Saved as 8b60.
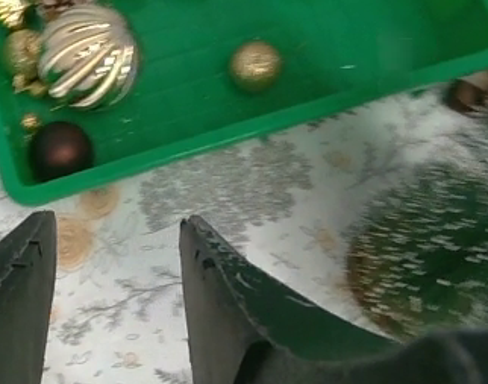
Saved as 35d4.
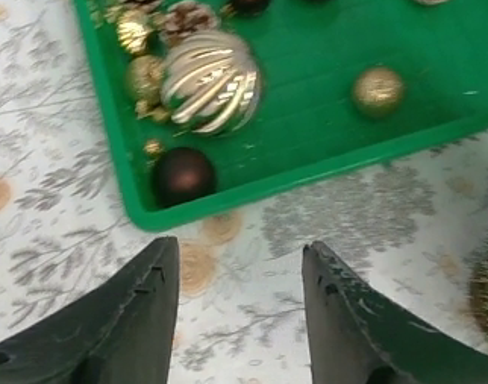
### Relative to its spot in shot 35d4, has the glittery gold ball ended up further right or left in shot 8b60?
Left

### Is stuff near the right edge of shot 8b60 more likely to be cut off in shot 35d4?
Yes

